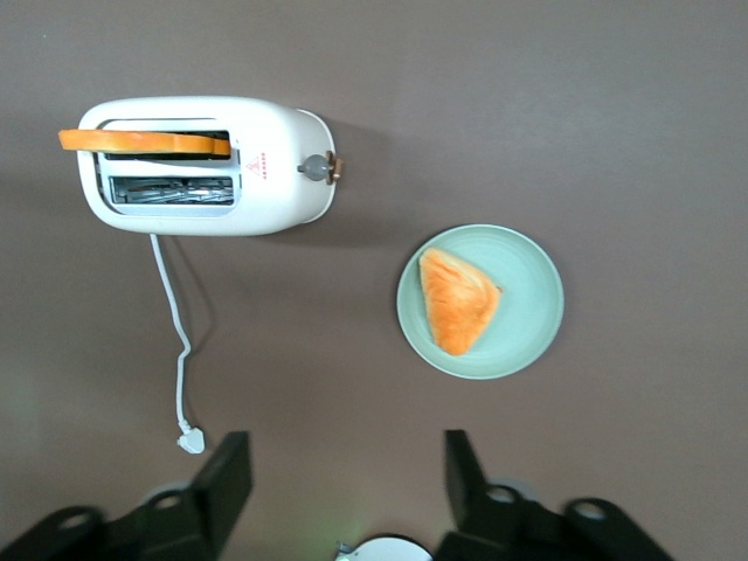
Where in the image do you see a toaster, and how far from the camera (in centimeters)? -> x=205, y=164, 42.3 cm
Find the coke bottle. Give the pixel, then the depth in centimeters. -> I can't see the coke bottle here.
